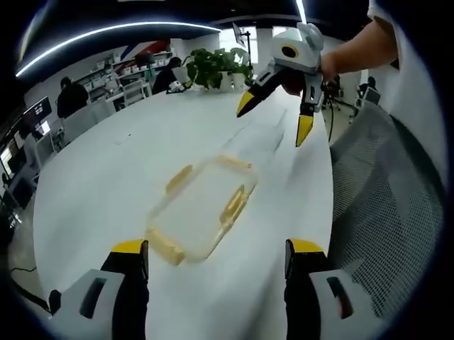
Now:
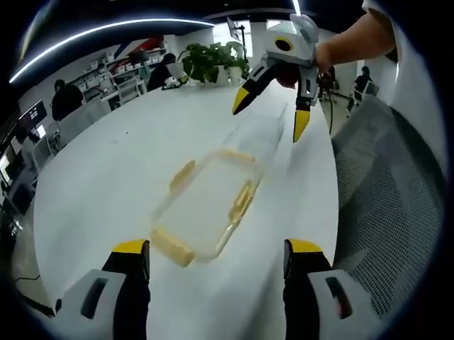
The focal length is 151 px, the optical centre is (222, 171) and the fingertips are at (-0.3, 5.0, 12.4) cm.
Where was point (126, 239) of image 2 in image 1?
[125, 239]
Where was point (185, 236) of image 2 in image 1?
[178, 237]
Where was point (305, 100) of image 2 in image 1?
[309, 106]
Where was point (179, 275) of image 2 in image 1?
[172, 274]
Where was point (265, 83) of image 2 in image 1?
[271, 88]
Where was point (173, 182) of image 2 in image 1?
[169, 185]
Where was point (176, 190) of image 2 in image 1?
[172, 192]
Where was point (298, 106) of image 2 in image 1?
[302, 111]
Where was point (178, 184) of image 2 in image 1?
[174, 187]
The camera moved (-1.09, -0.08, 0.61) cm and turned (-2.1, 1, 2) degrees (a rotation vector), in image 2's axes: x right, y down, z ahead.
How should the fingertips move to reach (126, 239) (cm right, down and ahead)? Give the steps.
Match in image 1: (125, 239)
Lens distortion: too large to triangulate
Estimated depth ≈ 16.7 cm
Right of the camera ≈ -13.8 cm
Down from the camera ≈ 9.8 cm
From the fingertips = (right, down, depth) - fingertips = (-13.8, 9.8, 16.7) - (-0.3, 5.0, 12.4) = (-13.5, 4.8, 4.3) cm
If I closed now, would that point be between the fingertips? no
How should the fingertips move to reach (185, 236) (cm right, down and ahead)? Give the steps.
Match in image 1: (178, 237)
Lens distortion: small
Corrected for the turn = (178, 237) rotated by (2.1, -1, -2) degrees = (178, 232)
Disparity in x = 178 - 185 = -7 px, too small to triangulate
Estimated depth ≈ 17.4 cm
Right of the camera ≈ -4.7 cm
Down from the camera ≈ 8.2 cm
From the fingertips = (right, down, depth) - fingertips = (-4.7, 8.2, 17.4) - (-0.3, 5.0, 12.4) = (-4.4, 3.2, 5.0) cm
If I closed now, would that point be between the fingertips? no
